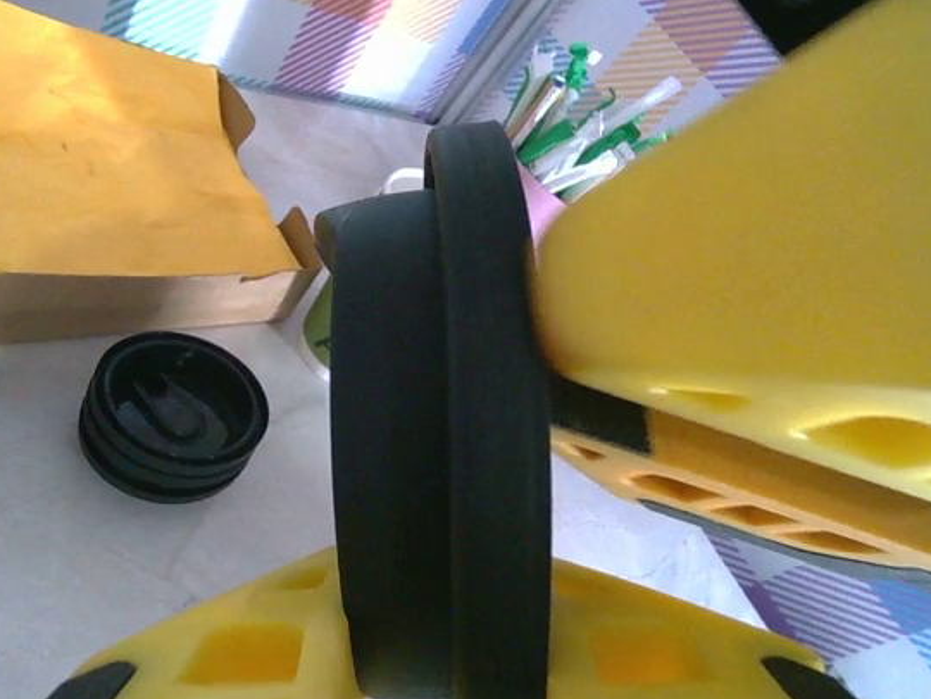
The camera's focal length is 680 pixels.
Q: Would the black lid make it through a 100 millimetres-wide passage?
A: yes
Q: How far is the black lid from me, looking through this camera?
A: 357 millimetres
